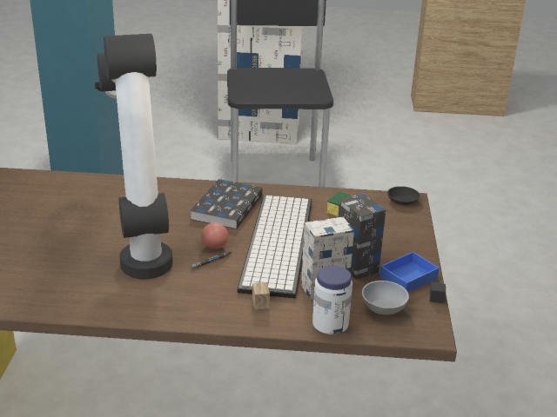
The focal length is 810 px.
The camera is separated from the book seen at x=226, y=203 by 207 cm.
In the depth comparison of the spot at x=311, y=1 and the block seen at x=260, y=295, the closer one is the block seen at x=260, y=295.
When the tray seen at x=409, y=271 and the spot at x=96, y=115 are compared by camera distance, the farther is the spot at x=96, y=115.
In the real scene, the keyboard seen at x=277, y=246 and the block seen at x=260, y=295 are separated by 23 cm, point to point.
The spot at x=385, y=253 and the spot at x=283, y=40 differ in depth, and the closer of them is the spot at x=385, y=253.
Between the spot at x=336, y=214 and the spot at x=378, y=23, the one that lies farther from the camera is the spot at x=378, y=23.
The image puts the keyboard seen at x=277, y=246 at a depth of 192 cm.
